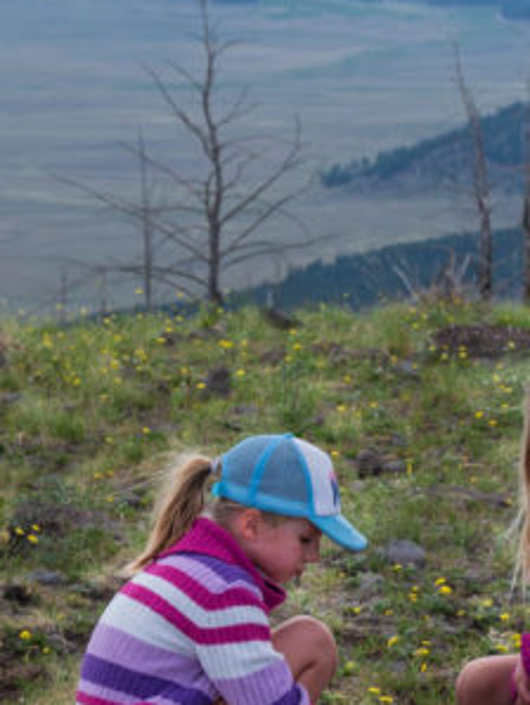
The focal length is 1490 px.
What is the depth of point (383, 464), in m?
7.875
